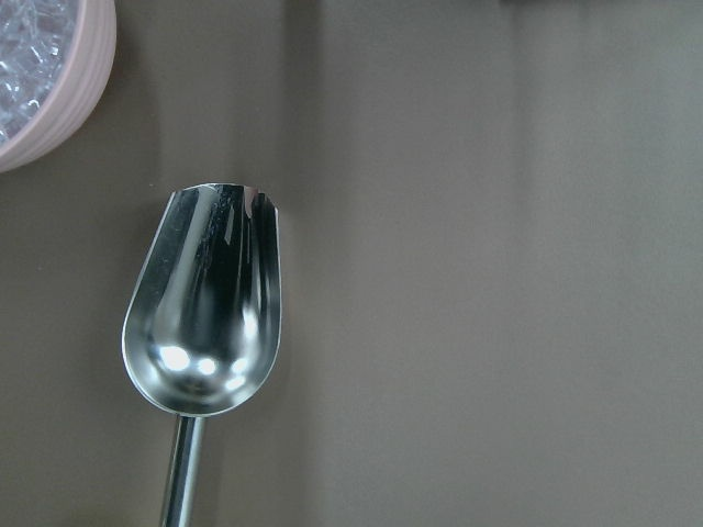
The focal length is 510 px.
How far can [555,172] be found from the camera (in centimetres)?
33.8

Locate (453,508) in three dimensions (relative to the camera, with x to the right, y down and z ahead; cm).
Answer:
(7.0, 17.4, 35.7)

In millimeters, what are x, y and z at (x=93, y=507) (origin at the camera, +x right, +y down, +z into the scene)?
(-188, 179, 368)

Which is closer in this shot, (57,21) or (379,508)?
(57,21)

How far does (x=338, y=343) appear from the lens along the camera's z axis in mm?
353

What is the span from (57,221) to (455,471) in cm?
32.9

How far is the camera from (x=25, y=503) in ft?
1.215

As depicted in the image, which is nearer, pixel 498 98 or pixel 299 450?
pixel 498 98

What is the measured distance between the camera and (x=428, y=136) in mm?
340

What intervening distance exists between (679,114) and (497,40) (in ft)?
0.424

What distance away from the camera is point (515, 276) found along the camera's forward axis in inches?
13.55

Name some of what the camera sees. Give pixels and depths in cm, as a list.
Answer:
- bowl (93, 66): 27.6 cm
- scoop (203, 307): 32.3 cm

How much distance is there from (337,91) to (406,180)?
7.6 centimetres

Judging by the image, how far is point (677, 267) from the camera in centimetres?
33.9

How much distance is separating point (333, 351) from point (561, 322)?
0.157 metres

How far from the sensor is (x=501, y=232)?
1.124 ft

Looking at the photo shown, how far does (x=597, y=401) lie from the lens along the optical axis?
347 millimetres

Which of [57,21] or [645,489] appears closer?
[57,21]
